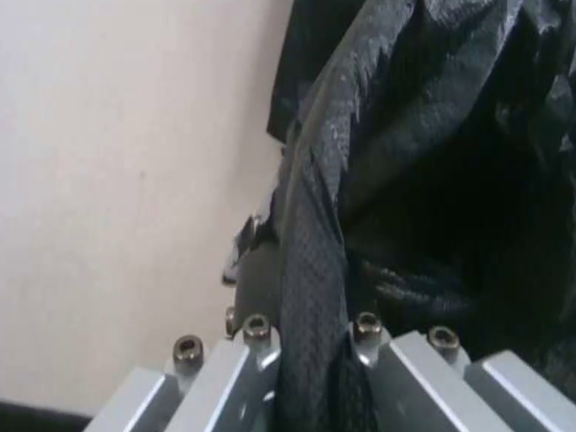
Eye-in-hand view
1. 60 centimetres — is the spot at (x=302, y=16) closer than that to the camera?
yes
2. Can you tell if the spot at (x=187, y=262) is closer to the camera than the spot at (x=164, y=29)?
no
3. Which has the larger distance to the camera, the spot at (x=372, y=108) or the spot at (x=18, y=12)?
the spot at (x=18, y=12)
4. Okay, the spot at (x=430, y=7) versus the spot at (x=192, y=119): which one's closer to the camera?
the spot at (x=430, y=7)
